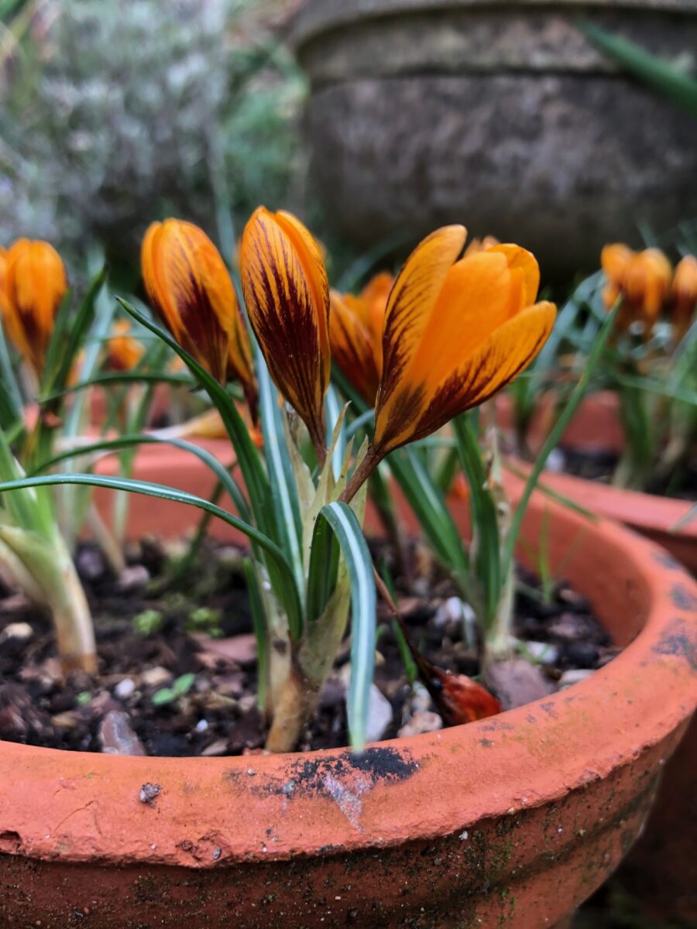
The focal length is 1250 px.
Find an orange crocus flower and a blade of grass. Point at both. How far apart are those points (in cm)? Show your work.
Orange crocus flower: at (452, 337), depth ≈ 18.3 cm
Blade of grass: at (556, 437), depth ≈ 25.6 cm
Gap in the image plane ≈ 3.0 cm
Depth gap = 25.6 − 18.3 = 7.3 cm
Distance = √(gap in the image plane² + depth gap²) = √(3.0² + 7.3²) = 7.9 cm
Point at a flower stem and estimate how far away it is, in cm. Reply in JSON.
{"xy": [361, 474], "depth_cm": 20.1}
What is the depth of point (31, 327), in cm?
26.3
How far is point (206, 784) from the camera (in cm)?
19.6
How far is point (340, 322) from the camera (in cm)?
22.7
